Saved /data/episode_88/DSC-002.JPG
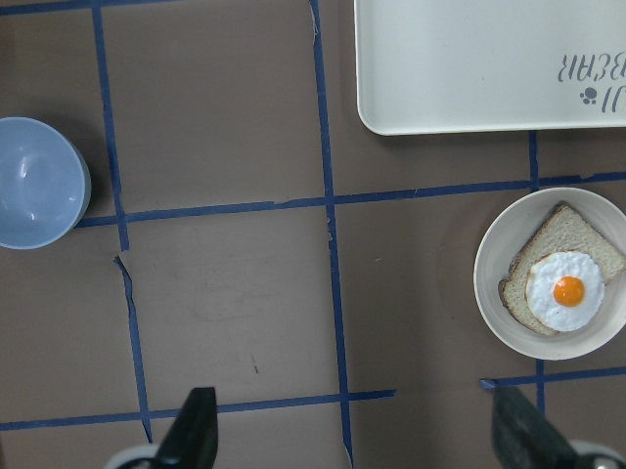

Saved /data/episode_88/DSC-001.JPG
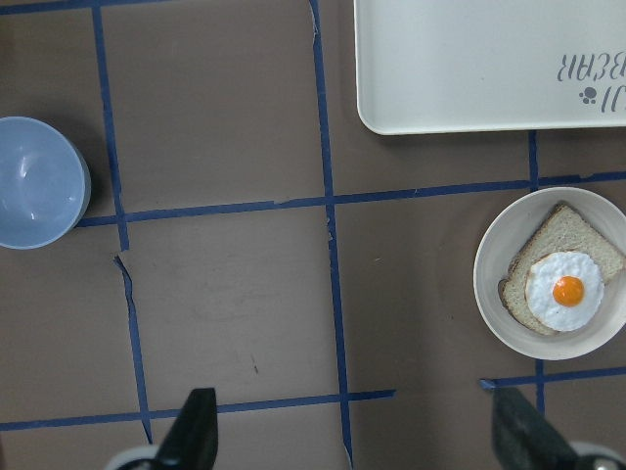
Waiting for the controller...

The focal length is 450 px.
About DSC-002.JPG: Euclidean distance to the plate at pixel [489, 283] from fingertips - 16 inches
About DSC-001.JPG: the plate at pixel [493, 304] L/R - right
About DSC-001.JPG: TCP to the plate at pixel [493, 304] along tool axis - 14 inches
